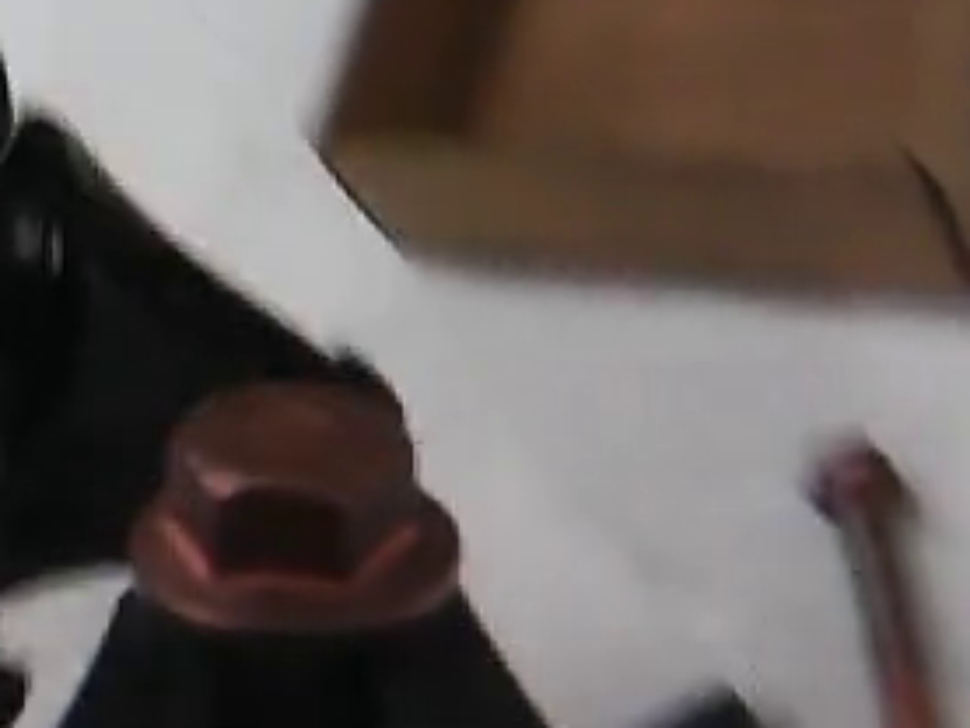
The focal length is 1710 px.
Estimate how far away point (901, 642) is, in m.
0.33
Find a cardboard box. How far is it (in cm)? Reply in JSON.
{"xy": [695, 12], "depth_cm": 42.7}
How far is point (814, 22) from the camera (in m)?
0.41
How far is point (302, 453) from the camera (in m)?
0.10
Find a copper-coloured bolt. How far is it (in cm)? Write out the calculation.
Pixel: (288, 519)
Edge pixels: (148, 509), (439, 509)
Apparent size = 439 − 148 = 291 px
Actual size ≈ 1.7 cm
Distance = focal length × actual size / apparent size = 1710 × 1.7 / 291 = 10.0 cm
